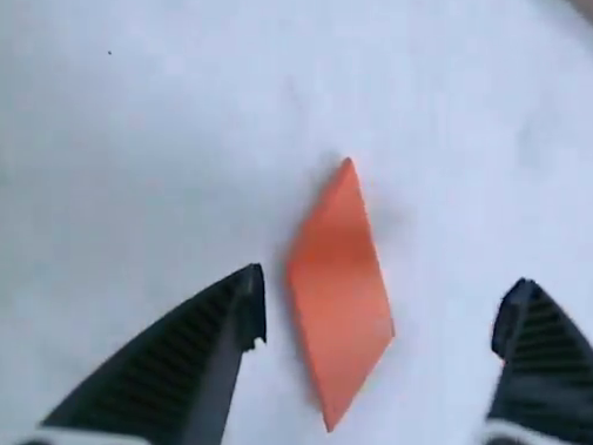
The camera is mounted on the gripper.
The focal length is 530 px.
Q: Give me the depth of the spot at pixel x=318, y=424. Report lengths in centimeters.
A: Around 16.7cm.
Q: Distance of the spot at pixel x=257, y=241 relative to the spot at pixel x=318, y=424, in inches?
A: I'd say 2.4in.
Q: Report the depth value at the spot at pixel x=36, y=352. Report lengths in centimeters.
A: The depth is 15.4cm.
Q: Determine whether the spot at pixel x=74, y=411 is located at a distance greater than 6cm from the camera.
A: yes
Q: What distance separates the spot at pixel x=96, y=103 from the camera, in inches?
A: 5.8in from the camera.
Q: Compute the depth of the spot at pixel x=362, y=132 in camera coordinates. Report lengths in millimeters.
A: Looks like 154mm.
